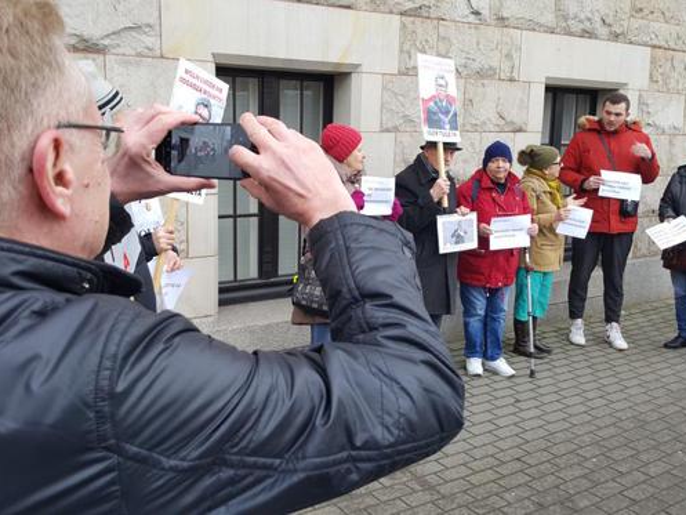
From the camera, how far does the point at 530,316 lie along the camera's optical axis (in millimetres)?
6604

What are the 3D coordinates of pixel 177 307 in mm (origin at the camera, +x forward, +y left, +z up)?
(5319, 1243, -373)

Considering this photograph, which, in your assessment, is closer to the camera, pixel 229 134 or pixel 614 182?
pixel 229 134

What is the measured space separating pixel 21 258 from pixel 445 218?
4738 mm

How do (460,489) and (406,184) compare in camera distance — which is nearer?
(460,489)

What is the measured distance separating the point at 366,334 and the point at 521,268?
18.8 ft

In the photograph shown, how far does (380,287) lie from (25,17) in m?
0.64

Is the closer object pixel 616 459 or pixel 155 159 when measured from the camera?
pixel 155 159

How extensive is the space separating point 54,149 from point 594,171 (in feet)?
22.3

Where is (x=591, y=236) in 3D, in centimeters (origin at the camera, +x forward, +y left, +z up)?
(727, -246, 21)

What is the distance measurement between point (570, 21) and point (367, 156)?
3050 mm

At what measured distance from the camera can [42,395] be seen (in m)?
0.88

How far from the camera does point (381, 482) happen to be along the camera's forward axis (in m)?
4.22

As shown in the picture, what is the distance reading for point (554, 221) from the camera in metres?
6.62

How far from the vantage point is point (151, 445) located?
94cm

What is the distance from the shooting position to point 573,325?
7.38 meters

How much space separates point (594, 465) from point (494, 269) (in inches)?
76.4

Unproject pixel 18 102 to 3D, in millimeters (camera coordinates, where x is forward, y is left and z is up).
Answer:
(940, 436, 208)

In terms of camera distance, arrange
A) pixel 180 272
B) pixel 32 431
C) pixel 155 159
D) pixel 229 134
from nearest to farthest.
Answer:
1. pixel 32 431
2. pixel 229 134
3. pixel 155 159
4. pixel 180 272

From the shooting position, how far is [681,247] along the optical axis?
7.04 meters

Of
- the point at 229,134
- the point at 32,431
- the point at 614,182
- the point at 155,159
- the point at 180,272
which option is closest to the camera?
the point at 32,431

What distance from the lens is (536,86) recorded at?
740cm

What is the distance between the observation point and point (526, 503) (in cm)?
408
